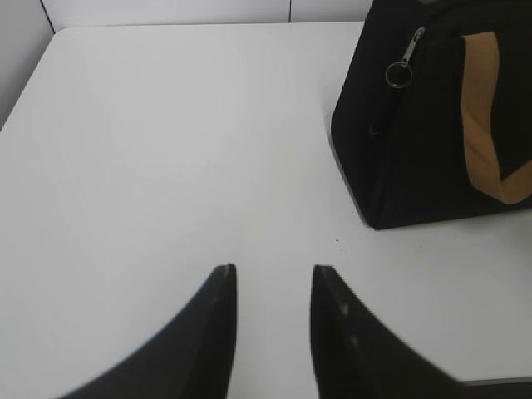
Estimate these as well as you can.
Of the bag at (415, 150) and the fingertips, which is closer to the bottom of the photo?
The fingertips are closer to the bottom edge than the bag at (415, 150).
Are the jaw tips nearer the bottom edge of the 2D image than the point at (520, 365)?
No.
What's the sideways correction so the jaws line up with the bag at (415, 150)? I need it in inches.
It comes to 5.1 inches to the right.
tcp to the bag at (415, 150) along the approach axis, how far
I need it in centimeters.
25.6 centimeters.
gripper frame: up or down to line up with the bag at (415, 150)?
Go down.
